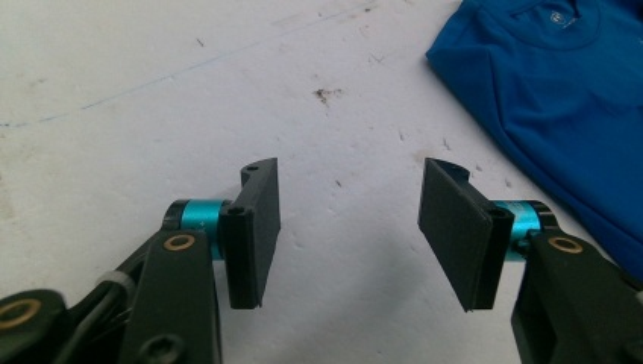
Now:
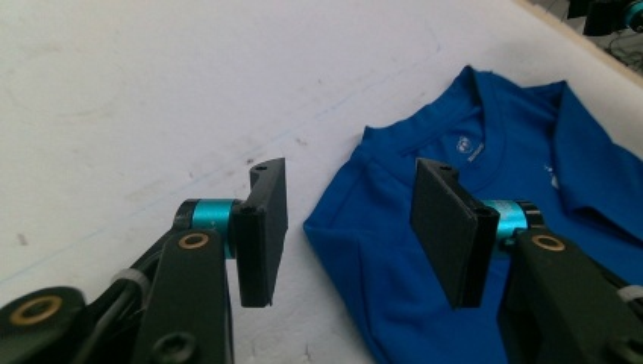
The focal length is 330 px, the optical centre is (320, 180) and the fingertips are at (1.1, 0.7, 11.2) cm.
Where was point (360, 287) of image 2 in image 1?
[490, 90]
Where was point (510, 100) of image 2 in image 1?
out of view
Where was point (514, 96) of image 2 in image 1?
out of view
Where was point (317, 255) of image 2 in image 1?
[440, 78]
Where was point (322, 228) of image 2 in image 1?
[448, 47]
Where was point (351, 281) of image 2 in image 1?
[481, 88]
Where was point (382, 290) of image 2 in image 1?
[508, 97]
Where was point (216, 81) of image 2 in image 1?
out of view
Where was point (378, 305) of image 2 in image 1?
[506, 108]
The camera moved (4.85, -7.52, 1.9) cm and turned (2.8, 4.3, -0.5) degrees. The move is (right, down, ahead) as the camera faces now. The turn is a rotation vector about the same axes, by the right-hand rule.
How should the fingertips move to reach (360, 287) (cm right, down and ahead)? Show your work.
Match in image 1: (490, 90)
Lens distortion: small
With the camera's turn undone = (490, 90) rotated by (-2.8, -4.3, 0.5) degrees = (459, 111)
Shift in y = 111 - 287 = -176 px
Pixels from centre = 111 - 180 = -69 px
Depth = (focal length × move down - pixels from centre × move ahead) / shift = (330 × (-7.52) - (-69) × 1.9) / (-176) = (-2481.6 - (-131.1)) / (-176) = -2350.5 / (-176) = 13.4 cm
Right of the camera = (x - centre x) × depth / focal length = (360 - 320) × 13.4 / 330 = 1.6 cm
Down from the camera = (y - centre y) × depth / focal length = (287 - 180) × 13.4 / 330 = 4.3 cm
From the fingertips = (right, down, depth) - fingertips = (1.6, 4.3, 13.4) - (1.1, 0.7, 11.2) = (0.5, 3.6, 2.2) cm
Is that point where the fingertips would close? no
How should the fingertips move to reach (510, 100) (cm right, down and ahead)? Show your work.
Match in image 1: out of view, so can't triangulate
Depth ≈ 25.3 cm
Right of the camera ≈ 14.8 cm
Down from the camera ≈ -6.2 cm
From the fingertips = (right, down, depth) - fingertips = (14.8, -6.2, 25.3) - (1.1, 0.7, 11.2) = (13.7, -6.9, 14.1) cm
Is that point where the fingertips would close? no
